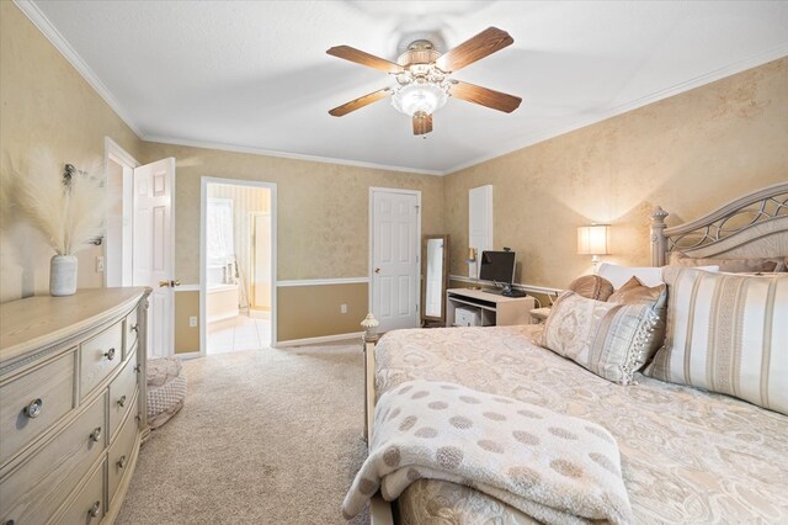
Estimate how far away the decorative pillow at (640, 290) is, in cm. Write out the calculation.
Edges: (609, 296), (666, 303)
Actual span ≈ 27.0 cm
Span in pixels = √((666 - 609)² + (303 - 296)²) = 57 px
Focal length ≈ 330 px
Distance from the camera = focal length × actual span / span in pixels = 330 × 27.0 / 57 = 156.3 cm
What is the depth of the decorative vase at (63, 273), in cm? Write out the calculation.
Edges: (64, 255), (63, 296)
Actual span ≈ 20.7 cm
Span in pixels = √((64 - 63)² + (296 - 255)²) = 41 px
Distance from the camera = focal length × actual span / span in pixels = 330 × 20.7 / 41 = 166.6 cm
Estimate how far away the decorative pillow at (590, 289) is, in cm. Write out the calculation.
Edges: (573, 280), (611, 294)
Actual span ≈ 23.2 cm
Span in pixels = √((611 - 573)² + (294 - 280)²) = 40 px
Distance from the camera = focal length × actual span / span in pixels = 330 × 23.2 / 40 = 191.4 cm
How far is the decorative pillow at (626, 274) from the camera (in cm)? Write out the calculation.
Edges: (596, 274), (663, 280)
Actual span ≈ 39.3 cm
Span in pixels = √((663 - 596)² + (280 - 274)²) = 67 px
Distance from the camera = focal length × actual span / span in pixels = 330 × 39.3 / 67 = 193.6 cm
